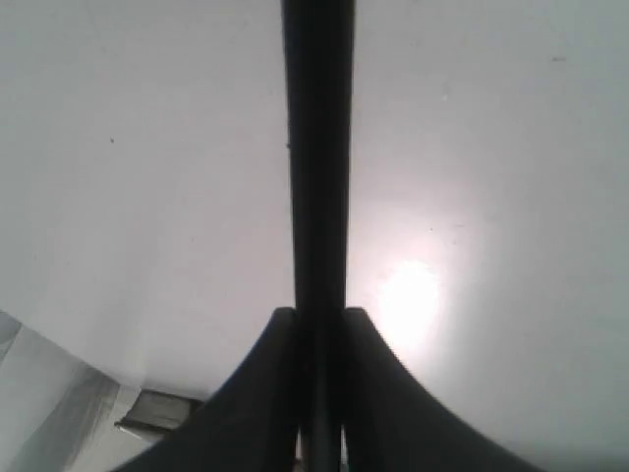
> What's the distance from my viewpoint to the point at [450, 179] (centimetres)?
21.0
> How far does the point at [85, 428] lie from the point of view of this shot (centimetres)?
90.3
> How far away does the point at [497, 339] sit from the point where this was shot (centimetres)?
33.2
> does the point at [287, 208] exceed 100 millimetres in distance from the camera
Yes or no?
Yes
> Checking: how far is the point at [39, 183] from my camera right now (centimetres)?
30.5
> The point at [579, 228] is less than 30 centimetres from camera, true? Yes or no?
Yes
